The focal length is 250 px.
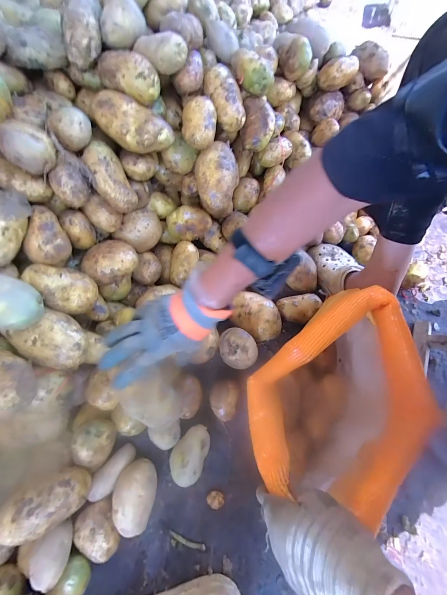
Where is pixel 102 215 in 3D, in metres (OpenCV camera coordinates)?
(-0.214, -0.145, 0.443)

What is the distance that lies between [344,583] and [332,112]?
848mm

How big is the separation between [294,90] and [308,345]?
60.8 centimetres

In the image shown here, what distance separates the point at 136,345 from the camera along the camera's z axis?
1.100ft

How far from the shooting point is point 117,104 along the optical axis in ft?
1.283

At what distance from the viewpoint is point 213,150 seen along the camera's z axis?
469mm

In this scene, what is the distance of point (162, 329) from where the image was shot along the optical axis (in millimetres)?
325

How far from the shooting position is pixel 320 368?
461 millimetres

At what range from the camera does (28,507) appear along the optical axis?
0.340 metres

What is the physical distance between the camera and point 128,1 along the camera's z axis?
403 millimetres

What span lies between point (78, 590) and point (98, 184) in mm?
610

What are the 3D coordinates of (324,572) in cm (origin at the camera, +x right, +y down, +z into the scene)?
(7.6, 20.8, 18.9)

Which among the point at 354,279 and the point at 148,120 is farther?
the point at 354,279

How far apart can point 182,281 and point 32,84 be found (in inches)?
17.01

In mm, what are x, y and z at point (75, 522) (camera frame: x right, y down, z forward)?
(-228, 346, 385)

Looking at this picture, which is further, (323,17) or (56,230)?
(323,17)

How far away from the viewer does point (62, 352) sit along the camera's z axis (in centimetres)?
35.9

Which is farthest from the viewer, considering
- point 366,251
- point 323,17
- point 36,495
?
point 323,17

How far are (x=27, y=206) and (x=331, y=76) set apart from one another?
0.710 meters

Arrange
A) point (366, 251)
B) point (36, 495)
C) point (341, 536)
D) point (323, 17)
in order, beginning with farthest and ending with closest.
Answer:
1. point (323, 17)
2. point (366, 251)
3. point (36, 495)
4. point (341, 536)

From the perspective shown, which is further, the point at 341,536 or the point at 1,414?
the point at 1,414

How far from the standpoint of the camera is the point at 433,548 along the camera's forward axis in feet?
1.302

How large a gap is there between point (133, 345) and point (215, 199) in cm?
31.7
